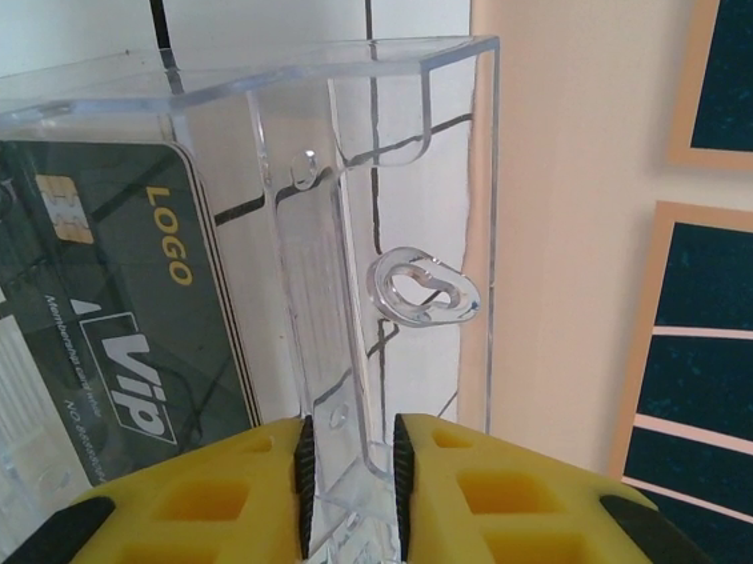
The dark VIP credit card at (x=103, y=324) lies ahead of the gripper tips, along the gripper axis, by 0.6 centimetres.
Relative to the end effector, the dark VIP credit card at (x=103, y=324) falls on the left.
